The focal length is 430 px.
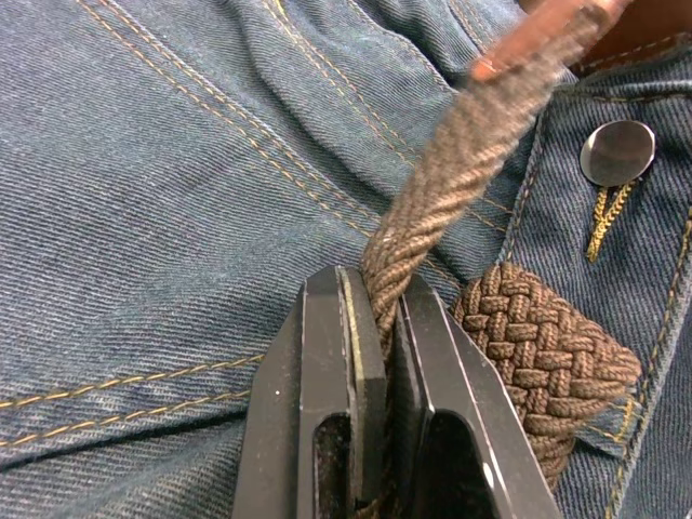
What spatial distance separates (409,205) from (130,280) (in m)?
0.06

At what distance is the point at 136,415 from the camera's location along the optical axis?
0.259 ft

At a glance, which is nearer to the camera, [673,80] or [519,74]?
[519,74]

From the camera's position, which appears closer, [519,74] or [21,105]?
[519,74]

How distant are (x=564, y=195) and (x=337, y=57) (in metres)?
0.08

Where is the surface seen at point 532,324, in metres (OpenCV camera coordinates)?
(0.037, 0.013, 0.083)

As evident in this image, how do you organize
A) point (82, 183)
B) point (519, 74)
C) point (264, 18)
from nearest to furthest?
point (519, 74) < point (82, 183) < point (264, 18)

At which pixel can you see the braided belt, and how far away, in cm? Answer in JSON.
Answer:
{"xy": [454, 150], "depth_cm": 7.0}

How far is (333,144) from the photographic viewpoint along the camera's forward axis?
4.74 inches

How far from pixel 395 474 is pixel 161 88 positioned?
109 mm

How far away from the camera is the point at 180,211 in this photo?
0.10m

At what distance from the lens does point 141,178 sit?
102 millimetres

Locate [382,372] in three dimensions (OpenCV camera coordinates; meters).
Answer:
(0.006, 0.017, 0.063)

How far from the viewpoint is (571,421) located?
0.07 m

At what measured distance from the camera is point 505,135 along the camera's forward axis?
66mm

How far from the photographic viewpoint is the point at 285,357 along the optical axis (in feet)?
0.21

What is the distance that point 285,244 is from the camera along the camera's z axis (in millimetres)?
107
